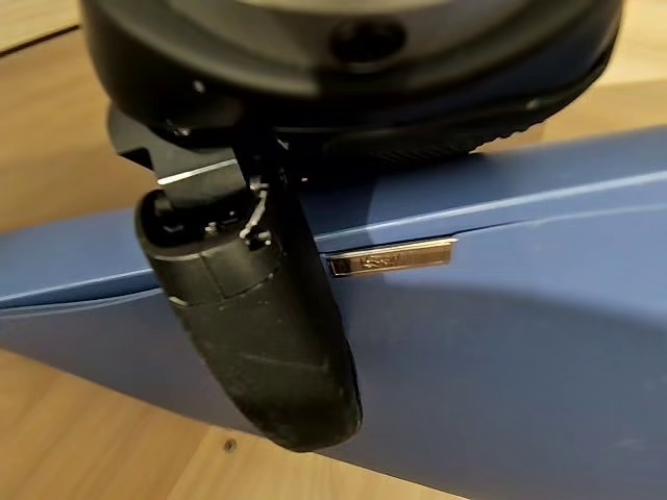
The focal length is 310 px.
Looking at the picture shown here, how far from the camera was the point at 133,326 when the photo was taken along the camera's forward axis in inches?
4.30

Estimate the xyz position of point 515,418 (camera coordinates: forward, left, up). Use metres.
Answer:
(0.123, -0.072, -0.062)

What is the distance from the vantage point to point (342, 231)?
0.079m

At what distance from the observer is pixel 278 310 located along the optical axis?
0.064 metres

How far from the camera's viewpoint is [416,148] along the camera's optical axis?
69 millimetres

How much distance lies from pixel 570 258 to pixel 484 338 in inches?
1.34

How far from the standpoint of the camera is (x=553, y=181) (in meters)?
0.072

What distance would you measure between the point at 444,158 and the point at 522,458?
0.142 metres

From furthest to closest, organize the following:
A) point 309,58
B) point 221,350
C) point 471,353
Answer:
point 471,353 > point 221,350 > point 309,58

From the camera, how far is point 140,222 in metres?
0.061

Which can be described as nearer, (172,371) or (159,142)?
(159,142)

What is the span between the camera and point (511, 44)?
1.74 inches

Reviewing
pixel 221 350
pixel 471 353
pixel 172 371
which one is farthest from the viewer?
pixel 172 371

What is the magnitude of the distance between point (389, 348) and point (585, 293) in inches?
2.25

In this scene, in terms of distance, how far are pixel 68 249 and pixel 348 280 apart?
0.105 m

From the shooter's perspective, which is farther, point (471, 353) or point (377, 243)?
point (471, 353)

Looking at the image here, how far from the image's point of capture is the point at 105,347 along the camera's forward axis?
4.64 inches

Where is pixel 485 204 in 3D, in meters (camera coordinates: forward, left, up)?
(0.074, -0.036, 0.013)

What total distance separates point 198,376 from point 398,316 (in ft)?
0.282

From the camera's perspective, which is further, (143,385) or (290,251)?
(143,385)

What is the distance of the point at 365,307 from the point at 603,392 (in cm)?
8.9

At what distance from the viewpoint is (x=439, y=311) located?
0.094m

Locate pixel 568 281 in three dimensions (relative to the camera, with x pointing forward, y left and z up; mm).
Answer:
(84, -63, -6)
